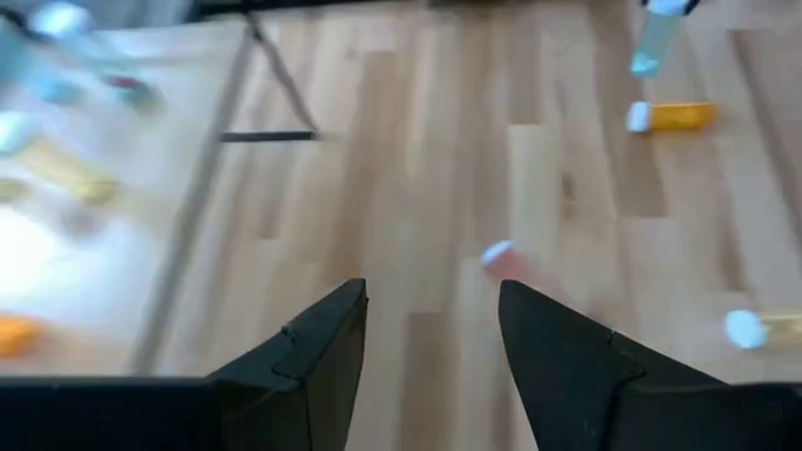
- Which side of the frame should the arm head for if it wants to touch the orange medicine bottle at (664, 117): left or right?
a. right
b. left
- a.
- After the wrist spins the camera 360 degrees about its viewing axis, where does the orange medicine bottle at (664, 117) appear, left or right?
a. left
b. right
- b.
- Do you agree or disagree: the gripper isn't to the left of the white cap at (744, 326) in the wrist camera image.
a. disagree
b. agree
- a.
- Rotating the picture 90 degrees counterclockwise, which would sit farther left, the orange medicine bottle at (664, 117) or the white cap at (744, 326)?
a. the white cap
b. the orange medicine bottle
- b.
